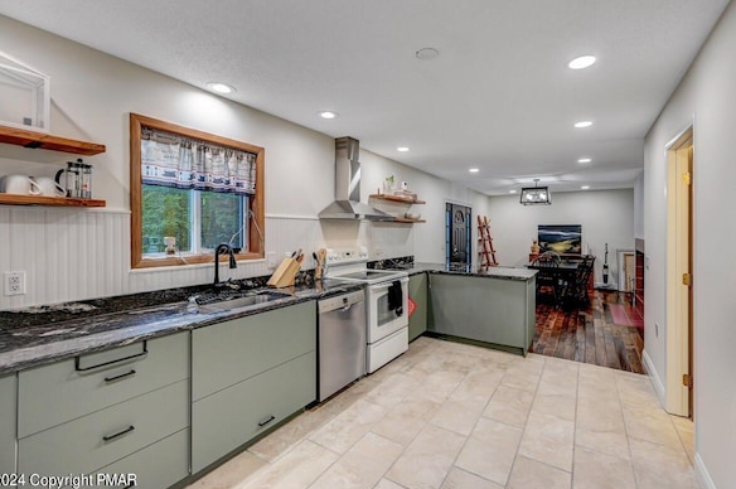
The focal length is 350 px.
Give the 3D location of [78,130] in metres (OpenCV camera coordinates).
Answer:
(-1.65, -0.66, 2.05)

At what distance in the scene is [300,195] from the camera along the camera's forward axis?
139 inches

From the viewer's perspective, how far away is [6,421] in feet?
4.46

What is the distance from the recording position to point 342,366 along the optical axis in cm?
297

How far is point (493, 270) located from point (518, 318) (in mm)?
834

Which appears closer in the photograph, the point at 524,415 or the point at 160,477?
the point at 160,477

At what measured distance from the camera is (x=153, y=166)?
2.44m

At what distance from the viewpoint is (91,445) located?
62.4 inches

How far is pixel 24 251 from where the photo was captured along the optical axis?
1882mm

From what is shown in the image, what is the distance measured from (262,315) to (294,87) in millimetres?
1665

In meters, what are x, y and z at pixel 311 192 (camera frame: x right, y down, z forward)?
(-0.58, -0.56, 3.67)

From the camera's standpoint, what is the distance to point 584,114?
298 cm

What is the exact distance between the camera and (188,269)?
2.60 m

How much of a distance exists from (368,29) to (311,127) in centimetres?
188

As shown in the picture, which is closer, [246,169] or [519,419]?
[519,419]

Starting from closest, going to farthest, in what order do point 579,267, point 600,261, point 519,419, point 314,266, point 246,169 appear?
point 519,419 → point 246,169 → point 314,266 → point 579,267 → point 600,261

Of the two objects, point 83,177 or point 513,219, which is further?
point 513,219

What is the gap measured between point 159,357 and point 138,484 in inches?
23.3

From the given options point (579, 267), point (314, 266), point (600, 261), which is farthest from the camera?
point (600, 261)

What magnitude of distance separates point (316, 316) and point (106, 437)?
1.38m

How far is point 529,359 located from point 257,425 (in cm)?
280

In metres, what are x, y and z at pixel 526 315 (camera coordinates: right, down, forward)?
(1.73, 0.77, 3.72)

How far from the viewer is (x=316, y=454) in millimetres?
2204
